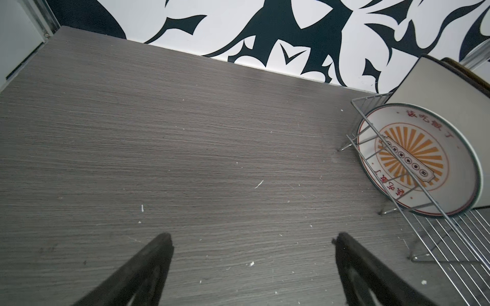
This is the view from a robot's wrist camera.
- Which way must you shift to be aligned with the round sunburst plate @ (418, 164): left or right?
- Right.
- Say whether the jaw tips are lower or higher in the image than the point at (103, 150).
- Lower.
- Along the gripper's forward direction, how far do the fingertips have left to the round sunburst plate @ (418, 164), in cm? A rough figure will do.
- About 19 cm.
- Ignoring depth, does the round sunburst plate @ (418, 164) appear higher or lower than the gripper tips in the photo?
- Higher.
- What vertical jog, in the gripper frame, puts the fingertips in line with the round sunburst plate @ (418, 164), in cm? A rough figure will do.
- Down 7 cm.
